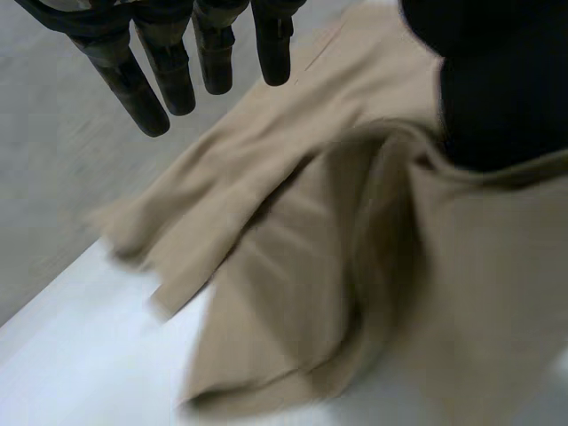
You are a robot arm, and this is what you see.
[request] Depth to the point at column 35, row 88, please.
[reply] Depth: 500 mm.
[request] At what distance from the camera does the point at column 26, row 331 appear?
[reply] Maybe 458 mm.
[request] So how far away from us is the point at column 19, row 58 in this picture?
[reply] The camera is 483 mm from the point at column 19, row 58.
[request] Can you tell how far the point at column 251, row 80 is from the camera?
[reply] It's about 641 mm away.
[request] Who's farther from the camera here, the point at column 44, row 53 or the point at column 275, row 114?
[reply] The point at column 44, row 53 is the more distant one.
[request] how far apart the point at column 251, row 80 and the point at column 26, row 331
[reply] About 525 mm, straight-line.
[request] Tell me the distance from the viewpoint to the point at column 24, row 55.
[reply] It's roughly 484 mm from the lens.
